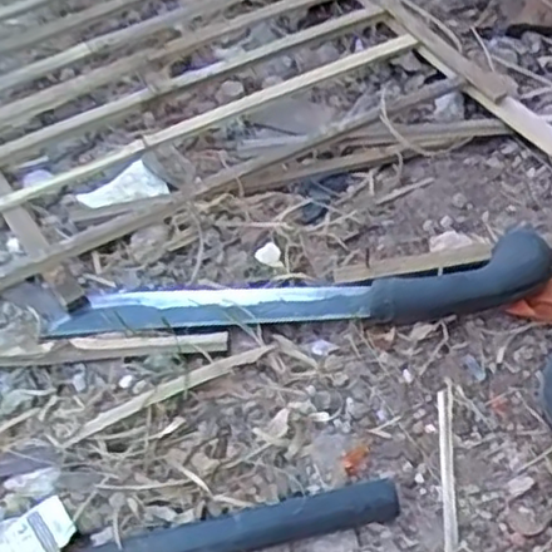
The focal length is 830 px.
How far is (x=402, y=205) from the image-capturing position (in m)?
0.738

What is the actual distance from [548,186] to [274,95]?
10.90 inches

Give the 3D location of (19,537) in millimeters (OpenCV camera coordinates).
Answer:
(-157, 160, 502)

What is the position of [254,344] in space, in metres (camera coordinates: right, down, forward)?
(-0.016, 0.051, 0.616)

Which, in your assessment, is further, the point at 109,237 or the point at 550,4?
the point at 550,4

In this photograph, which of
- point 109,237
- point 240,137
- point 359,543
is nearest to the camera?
point 359,543

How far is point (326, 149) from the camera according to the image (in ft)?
2.575

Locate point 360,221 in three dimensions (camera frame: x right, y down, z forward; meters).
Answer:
(0.074, -0.047, 0.726)

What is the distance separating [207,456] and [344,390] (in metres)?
0.106

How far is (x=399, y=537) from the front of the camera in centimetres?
51.2

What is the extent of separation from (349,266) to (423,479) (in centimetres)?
20.1

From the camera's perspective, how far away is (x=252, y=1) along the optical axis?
3.107 feet

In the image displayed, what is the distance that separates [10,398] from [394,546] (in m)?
0.297

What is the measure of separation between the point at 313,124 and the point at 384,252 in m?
0.208

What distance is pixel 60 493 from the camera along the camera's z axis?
1.742ft

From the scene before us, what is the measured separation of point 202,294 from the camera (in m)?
0.655

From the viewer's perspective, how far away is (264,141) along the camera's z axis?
79.8cm

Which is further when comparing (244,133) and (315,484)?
(244,133)

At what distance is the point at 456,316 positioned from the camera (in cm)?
60.3

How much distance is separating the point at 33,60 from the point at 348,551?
2.072ft

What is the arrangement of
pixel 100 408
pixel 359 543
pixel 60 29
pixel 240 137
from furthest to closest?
pixel 60 29 → pixel 240 137 → pixel 100 408 → pixel 359 543

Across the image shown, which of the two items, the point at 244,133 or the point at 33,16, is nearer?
the point at 244,133

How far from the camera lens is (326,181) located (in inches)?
30.08
